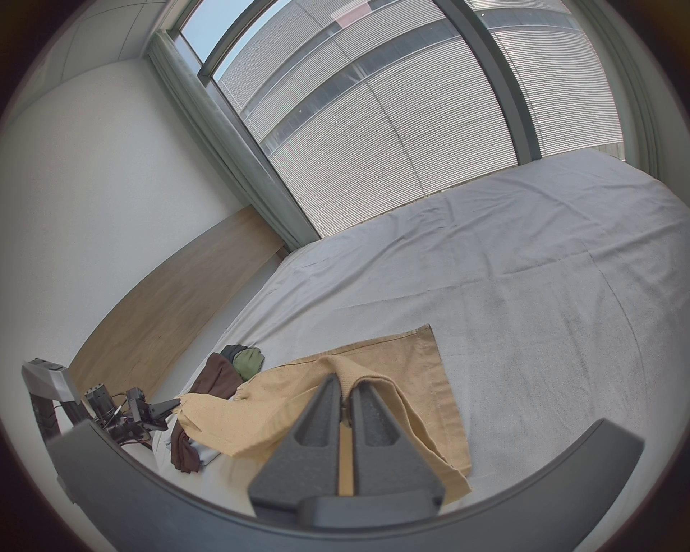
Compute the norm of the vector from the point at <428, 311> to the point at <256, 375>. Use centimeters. The direct distance between the point at <428, 311> and the point at <256, 375> works out to 42.7 centimeters.
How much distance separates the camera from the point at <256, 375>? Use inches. The estimated depth of the point at <256, 375> from the camera is 16.0 inches.
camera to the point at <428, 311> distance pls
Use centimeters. The point at <428, 311> appears at a camera distance of 33.2 centimeters.
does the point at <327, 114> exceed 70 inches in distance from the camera no
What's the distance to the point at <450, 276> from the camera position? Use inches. From the lens, the point at <450, 276> is about 14.4 inches away.
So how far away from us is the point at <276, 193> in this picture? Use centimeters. Looking through the camera, the point at <276, 193> is about 110.2 centimeters away.
